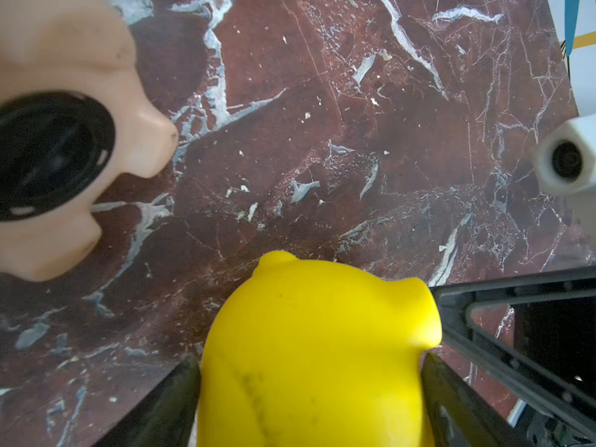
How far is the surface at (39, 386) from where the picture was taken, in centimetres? 12.4
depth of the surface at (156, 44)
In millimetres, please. 148
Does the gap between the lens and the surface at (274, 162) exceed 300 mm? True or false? false
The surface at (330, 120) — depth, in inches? 7.5
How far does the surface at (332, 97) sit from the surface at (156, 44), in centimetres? 11.6
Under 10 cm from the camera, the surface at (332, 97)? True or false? false
